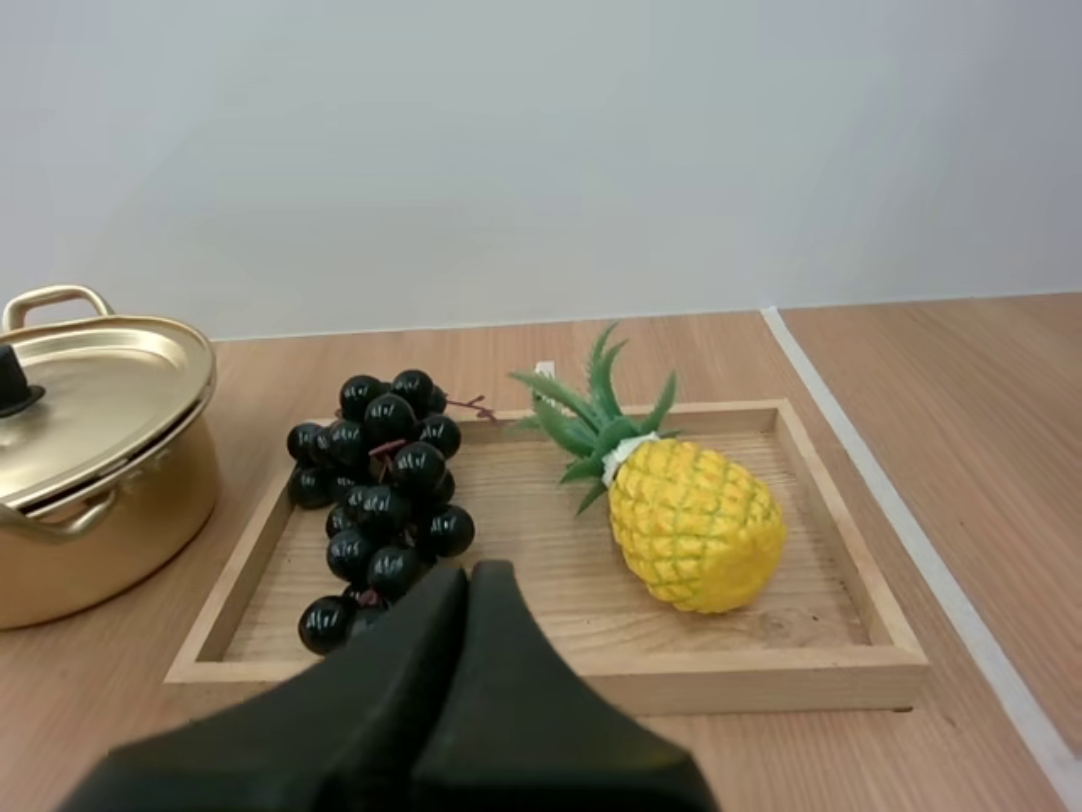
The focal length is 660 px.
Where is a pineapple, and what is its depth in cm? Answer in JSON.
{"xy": [697, 525], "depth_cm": 22.4}
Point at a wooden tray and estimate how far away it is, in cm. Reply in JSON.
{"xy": [824, 641], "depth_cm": 24.2}
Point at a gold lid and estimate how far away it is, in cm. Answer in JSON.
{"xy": [119, 376], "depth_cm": 31.5}
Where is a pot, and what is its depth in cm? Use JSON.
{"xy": [107, 449], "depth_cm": 26.7}
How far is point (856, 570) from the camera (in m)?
0.251
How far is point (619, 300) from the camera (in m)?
0.480
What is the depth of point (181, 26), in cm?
37.9
